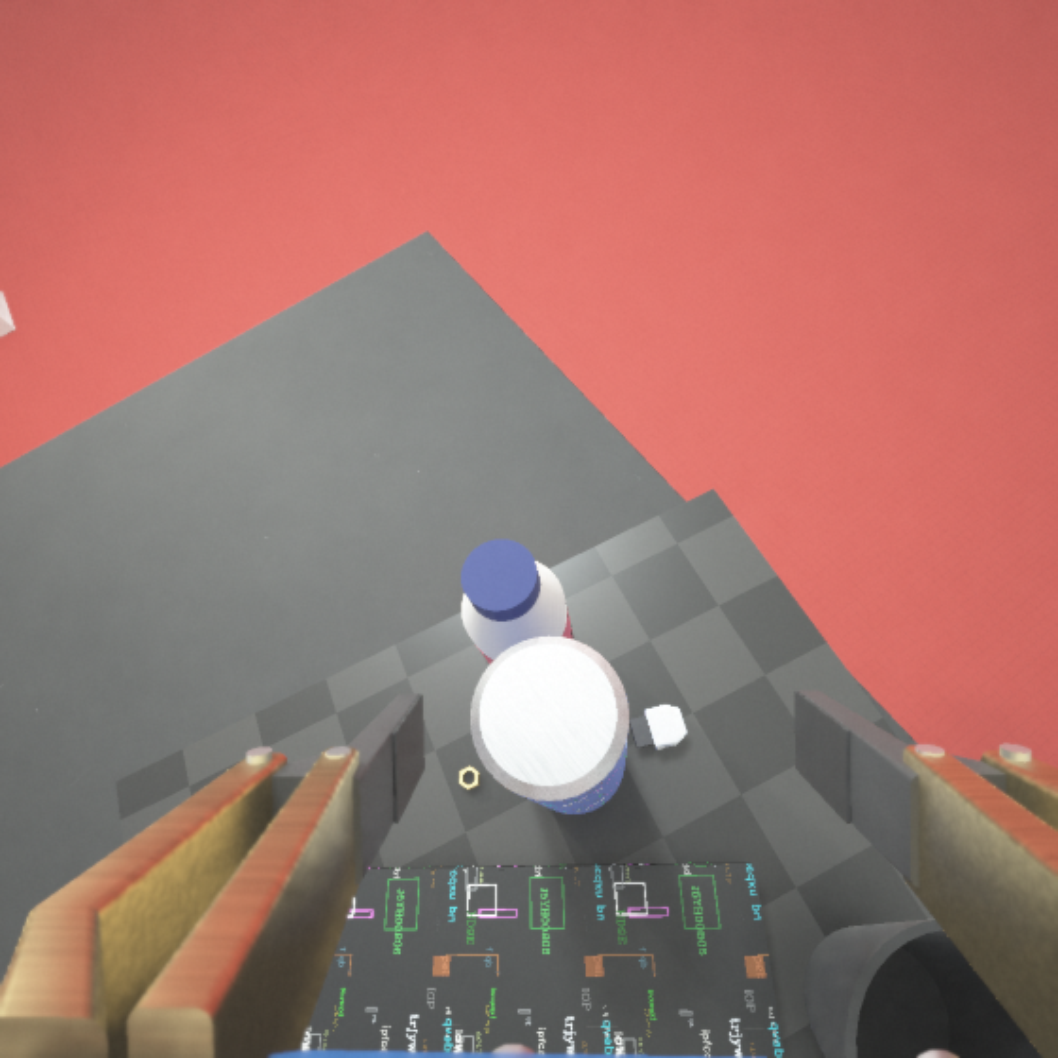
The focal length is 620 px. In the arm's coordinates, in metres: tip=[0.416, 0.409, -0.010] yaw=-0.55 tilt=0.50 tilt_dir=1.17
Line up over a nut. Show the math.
Nut: at (463, 783)
Going straight down, the gripper lands at: (608, 748)
Offset right in the image ≈ -0.076 m
Offset up in the image ≈ -0.001 m
Image right, in the arm's axes = (cos(yaw), sin(yaw)) = (cos(-0.55), sin(-0.55)) = (0.853, -0.523)
Image up, in the arm's axes = (-sin(yaw), cos(yaw)) = (0.523, 0.853)
Move = offset right · image right + offset up · image up = -0.076 · (0.853, -0.523) + (-0.001) · (0.523, 0.853) = (-0.065, 0.039) m
New position = tip + move = (0.416, 0.409) + (-0.065, 0.039) = (0.351, 0.448) m
Length of the move = √((-0.065)² + 0.039²) = 0.076 m
Lined up already (within 0.02 m)? 0.076 ≥ 0.02, so no
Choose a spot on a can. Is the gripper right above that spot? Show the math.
Can: at (552, 724)
Going straight down, the gripper lands at: (608, 748)
Offset right in the image ≈ -0.017 m
Offset up in the image ≈ 0.007 m
Image right, in the arm's axes = (cos(yaw), sin(yaw)) = (cos(-0.55), sin(-0.55)) = (0.853, -0.523)
Image up, in the arm's axes = (-sin(yaw), cos(yaw)) = (0.523, 0.853)
Move = offset right · image right + offset up · image up = -0.017 · (0.853, -0.523) + 0.007 · (0.523, 0.853) = (-0.011, 0.015) m
New position = tip + move = (0.416, 0.409) + (-0.011, 0.015) = (0.405, 0.424) m
Length of the move = √((-0.011)² + 0.015²) = 0.019 m
Lined up (within 0.02 m)? 0.019 < 0.02, so yes
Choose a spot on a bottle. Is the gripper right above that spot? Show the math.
Bottle: at (511, 597)
Going straight down, the gripper lands at: (608, 748)
Offset right in the image ≈ -0.034 m
Offset up in the image ≈ 0.055 m
Image right, in the arm's axes = (cos(yaw), sin(yaw)) = (cos(-0.55), sin(-0.55)) = (0.853, -0.523)
Image up, in the arm's axes = (-sin(yaw), cos(yaw)) = (0.523, 0.853)
Move = offset right · image right + offset up · image up = -0.034 · (0.853, -0.523) + 0.055 · (0.523, 0.853) = (0.000, 0.065) m
New position = tip + move = (0.416, 0.409) + (0.000, 0.065) = (0.416, 0.474) m
Length of the move = √(0.000² + 0.065²) = 0.065 m
Lined up (within 0.02 m)? 0.065 ≥ 0.02, so no
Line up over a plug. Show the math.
Plug: at (658, 728)
Going straight down, the gripper lands at: (608, 748)
Offset right in the image ≈ 0.025 m
Offset up in the image ≈ 0.024 m
Image right, in the arm's axes = (cos(yaw), sin(yaw)) = (cos(-0.55), sin(-0.55)) = (0.853, -0.523)
Image up, in the arm's axes = (-sin(yaw), cos(yaw)) = (0.523, 0.853)
Move = offset right · image right + offset up · image up = 0.025 · (0.853, -0.523) + 0.024 · (0.523, 0.853) = (0.034, 0.007) m
New position = tip + move = (0.416, 0.409) + (0.034, 0.007) = (0.450, 0.416) m
Length of the move = √(0.034² + 0.007²) = 0.035 m
Lined up already (within 0.02 m)? 0.035 ≥ 0.02, so no
